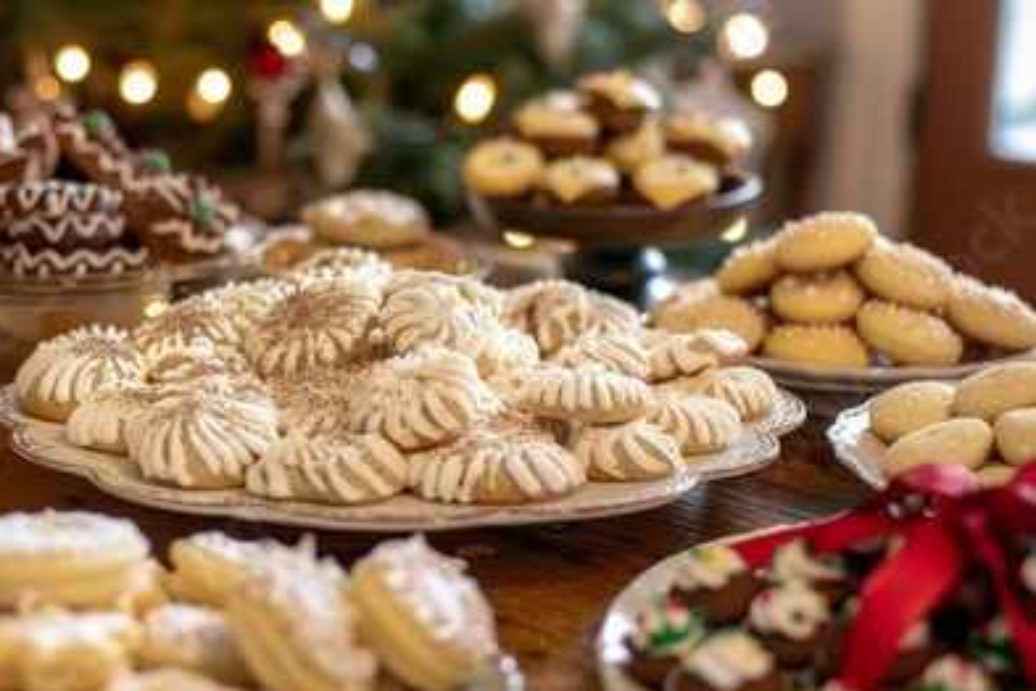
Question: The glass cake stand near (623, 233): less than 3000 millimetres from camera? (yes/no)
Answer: yes

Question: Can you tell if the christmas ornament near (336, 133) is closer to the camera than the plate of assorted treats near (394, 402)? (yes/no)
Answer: no

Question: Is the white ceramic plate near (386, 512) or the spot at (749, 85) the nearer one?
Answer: the white ceramic plate near (386, 512)

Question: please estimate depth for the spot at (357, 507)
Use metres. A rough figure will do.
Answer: about 0.96 metres

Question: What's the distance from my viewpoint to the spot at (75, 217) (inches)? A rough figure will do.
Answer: about 47 inches

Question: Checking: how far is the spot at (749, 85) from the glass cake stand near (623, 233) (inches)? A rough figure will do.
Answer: about 42 inches

